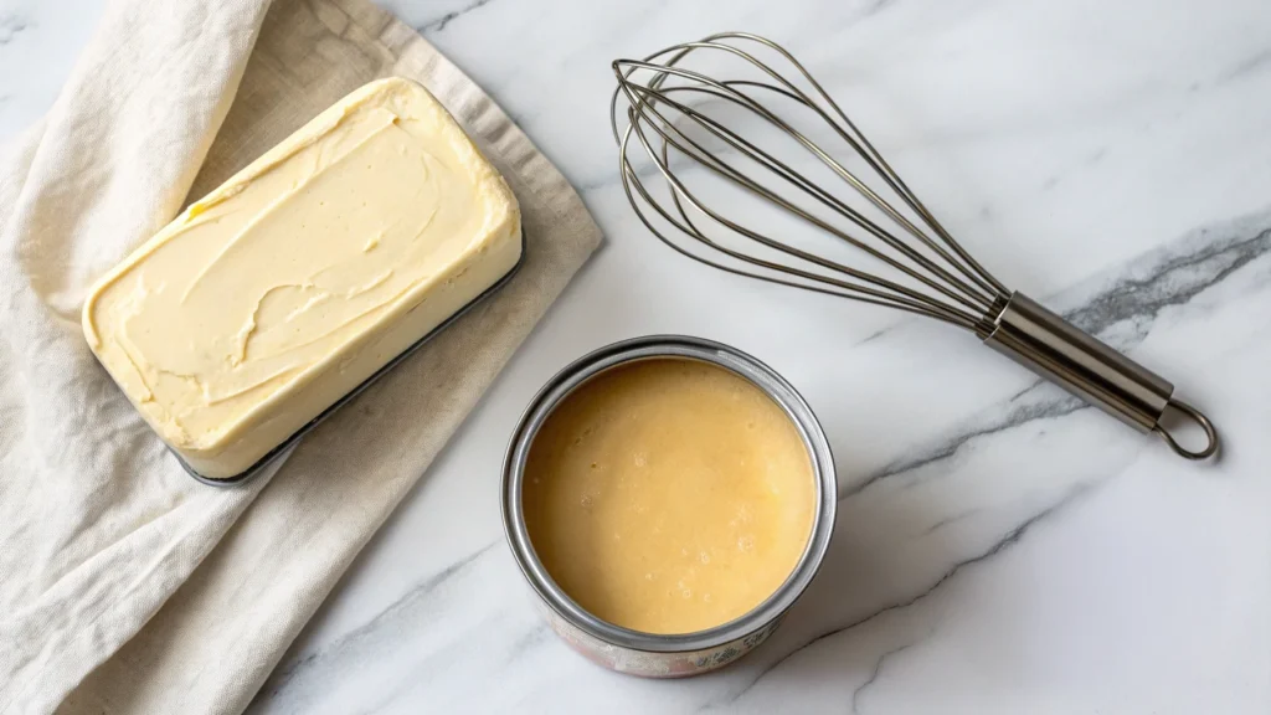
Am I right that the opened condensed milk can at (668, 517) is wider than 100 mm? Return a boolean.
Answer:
false
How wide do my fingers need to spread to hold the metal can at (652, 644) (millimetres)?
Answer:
The span of the metal can at (652, 644) from edge to edge is 81 mm.
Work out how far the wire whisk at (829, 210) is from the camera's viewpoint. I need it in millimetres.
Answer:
The photo places the wire whisk at (829, 210) at a depth of 462 mm.
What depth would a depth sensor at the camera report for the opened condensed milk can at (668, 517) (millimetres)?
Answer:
Measured from the camera, the opened condensed milk can at (668, 517) is 405 mm away.
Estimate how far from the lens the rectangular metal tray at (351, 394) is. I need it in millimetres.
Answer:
The distance from the camera to the rectangular metal tray at (351, 394) is 434 mm.
